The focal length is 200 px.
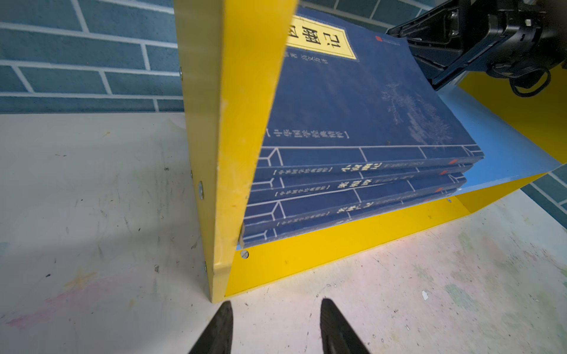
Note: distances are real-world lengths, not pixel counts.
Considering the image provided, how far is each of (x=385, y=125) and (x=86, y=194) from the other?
1.065 ft

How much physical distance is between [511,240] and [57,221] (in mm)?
745

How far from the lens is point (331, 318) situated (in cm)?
7.9

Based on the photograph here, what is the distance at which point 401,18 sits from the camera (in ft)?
1.365

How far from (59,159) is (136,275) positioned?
188 millimetres

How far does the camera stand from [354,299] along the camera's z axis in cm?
25.2

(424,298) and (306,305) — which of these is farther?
(424,298)

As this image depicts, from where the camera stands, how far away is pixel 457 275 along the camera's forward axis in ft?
1.044

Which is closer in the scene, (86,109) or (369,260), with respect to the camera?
(369,260)

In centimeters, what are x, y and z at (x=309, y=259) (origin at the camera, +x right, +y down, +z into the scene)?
(4.2, 7.9, 25.3)

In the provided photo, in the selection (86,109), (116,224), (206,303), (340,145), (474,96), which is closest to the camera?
(340,145)

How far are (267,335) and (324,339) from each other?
0.150 metres

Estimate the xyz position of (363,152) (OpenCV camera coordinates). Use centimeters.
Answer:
(4.8, -2.1, 10.9)

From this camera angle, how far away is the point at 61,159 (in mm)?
258

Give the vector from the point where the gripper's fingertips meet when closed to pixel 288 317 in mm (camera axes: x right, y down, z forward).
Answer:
(15, 78, 127)

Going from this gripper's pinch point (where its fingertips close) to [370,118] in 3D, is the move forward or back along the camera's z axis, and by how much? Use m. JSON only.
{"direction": "forward", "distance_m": 0.033}

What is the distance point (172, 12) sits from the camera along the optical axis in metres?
0.278

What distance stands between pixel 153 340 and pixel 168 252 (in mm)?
78

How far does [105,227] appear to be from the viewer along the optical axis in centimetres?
22.6

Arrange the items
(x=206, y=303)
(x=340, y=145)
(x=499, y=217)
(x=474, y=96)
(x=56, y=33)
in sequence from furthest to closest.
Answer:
(x=499, y=217)
(x=474, y=96)
(x=56, y=33)
(x=206, y=303)
(x=340, y=145)

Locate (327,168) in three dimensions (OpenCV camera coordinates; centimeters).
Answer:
(2.5, -1.2, 9.8)

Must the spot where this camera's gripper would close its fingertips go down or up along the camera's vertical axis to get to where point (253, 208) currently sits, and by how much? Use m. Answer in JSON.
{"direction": "up", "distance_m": 0.044}

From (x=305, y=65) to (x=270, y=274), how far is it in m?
0.196

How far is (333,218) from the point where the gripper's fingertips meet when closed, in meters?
0.056

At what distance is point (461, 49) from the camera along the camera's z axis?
206 millimetres

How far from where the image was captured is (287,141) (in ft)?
0.308

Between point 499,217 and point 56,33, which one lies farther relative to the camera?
point 499,217
